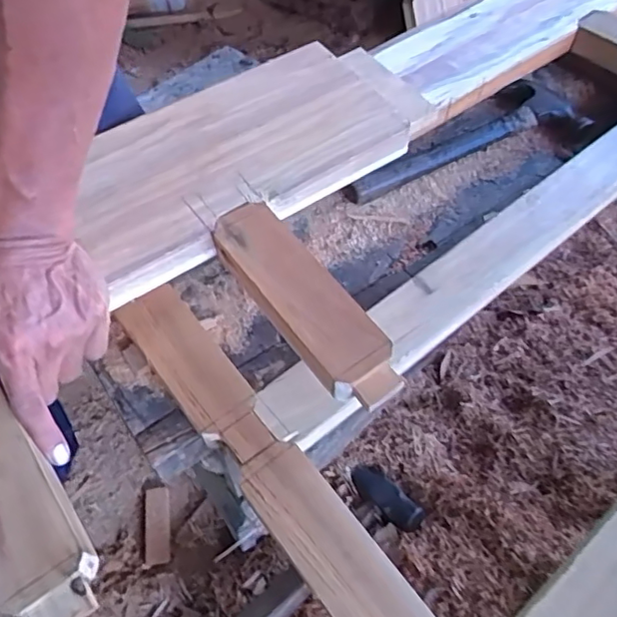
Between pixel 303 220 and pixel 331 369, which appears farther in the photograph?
pixel 303 220

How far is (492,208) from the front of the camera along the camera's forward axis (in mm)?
584

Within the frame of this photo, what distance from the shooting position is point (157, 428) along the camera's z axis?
0.455 meters

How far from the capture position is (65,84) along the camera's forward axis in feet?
1.036

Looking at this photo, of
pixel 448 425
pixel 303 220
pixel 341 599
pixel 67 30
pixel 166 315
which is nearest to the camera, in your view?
pixel 67 30

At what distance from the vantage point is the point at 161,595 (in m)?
0.791

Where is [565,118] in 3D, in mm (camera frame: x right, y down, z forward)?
(287, -213, 639)

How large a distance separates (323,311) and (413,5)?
51.93 inches

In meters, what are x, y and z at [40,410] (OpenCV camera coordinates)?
(-0.174, 0.066, 0.370)

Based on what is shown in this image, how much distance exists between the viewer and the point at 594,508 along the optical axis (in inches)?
26.47

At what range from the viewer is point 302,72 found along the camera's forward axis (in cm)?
56.0

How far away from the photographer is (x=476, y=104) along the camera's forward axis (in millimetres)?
675

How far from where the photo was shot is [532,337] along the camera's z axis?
93.4cm

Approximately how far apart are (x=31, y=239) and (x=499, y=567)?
595mm

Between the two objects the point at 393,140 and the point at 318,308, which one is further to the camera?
the point at 393,140

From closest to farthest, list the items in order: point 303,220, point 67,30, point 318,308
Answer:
1. point 67,30
2. point 318,308
3. point 303,220

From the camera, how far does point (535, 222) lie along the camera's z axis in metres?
0.511

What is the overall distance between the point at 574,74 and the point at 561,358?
41.2 centimetres

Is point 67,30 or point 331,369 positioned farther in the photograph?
point 331,369

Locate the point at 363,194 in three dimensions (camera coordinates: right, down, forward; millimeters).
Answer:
(57, -117, 585)

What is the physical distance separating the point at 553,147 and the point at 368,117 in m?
0.244

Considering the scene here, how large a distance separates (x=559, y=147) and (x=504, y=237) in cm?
18.8

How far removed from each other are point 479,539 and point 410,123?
49.3 cm
